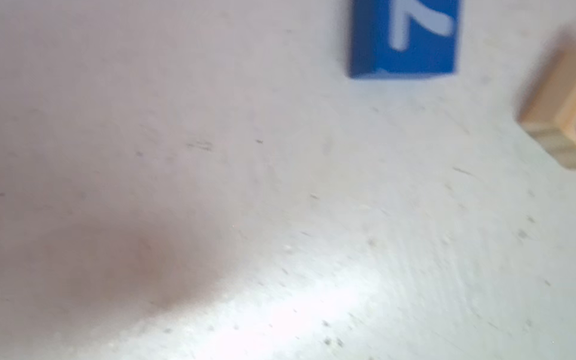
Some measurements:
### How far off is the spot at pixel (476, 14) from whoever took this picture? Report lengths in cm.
15.6 cm.

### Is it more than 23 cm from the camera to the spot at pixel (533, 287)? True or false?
False.

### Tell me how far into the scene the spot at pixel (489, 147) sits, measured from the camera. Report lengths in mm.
164 mm.

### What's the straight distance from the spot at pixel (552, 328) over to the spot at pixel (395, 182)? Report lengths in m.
0.096 m.

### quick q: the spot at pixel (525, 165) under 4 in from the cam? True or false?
False.

